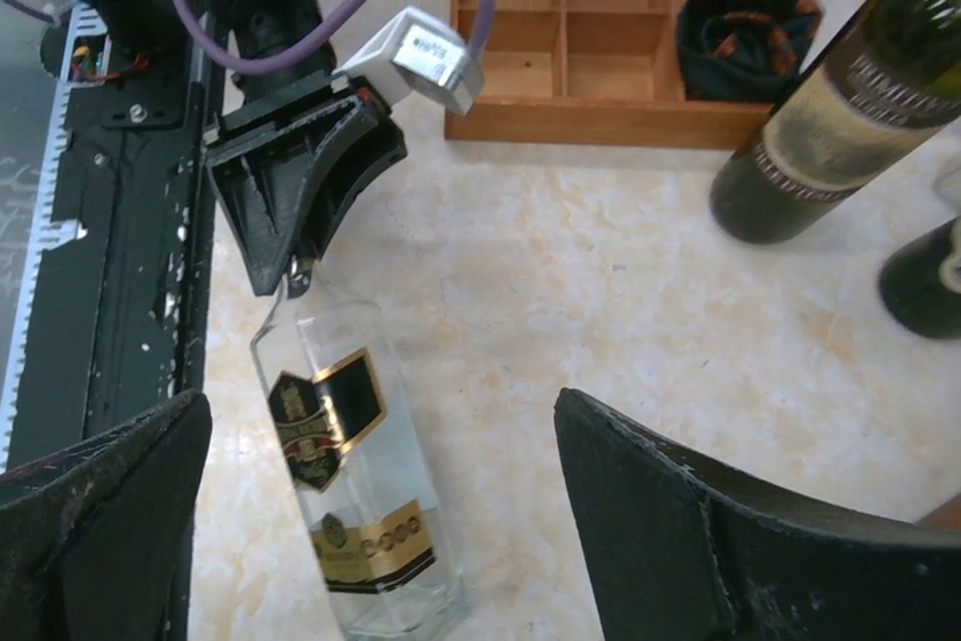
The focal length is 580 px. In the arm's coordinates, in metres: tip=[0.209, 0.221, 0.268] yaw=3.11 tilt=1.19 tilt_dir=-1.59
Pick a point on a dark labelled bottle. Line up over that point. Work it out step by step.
Dark labelled bottle: pixel (922, 273)
Where the gripper would land: (396, 463)
Error right in the picture ≈ 0.345 m
Error up in the picture ≈ 0.124 m
Picture right, in the arm's axes = (cos(yaw), sin(yaw)) = (cos(3.11), sin(3.11)) = (-1.000, 0.032)
Picture up, in the arm's axes = (-sin(yaw), cos(yaw)) = (-0.032, -1.000)
Move = error right × picture right + error up × picture up = 0.345 × (-1.000, 0.032) + 0.124 × (-0.032, -1.000) = (-0.349, -0.113) m
Goal = tip + move = (0.209, 0.221) + (-0.349, -0.113) = (-0.140, 0.108) m
Length of the move = √((-0.349)² + (-0.113)²) = 0.367 m
Lined up to begin with (within 0.02 m)? 0.367 ≥ 0.02, so no
